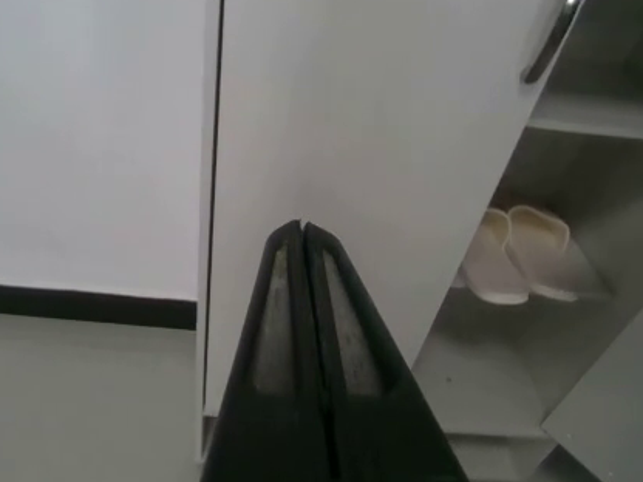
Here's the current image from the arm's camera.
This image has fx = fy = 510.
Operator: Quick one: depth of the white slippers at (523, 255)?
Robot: 63.4cm
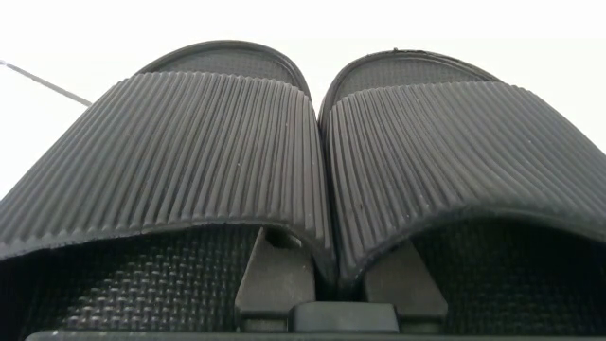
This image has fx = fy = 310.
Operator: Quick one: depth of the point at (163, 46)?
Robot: 49.2cm
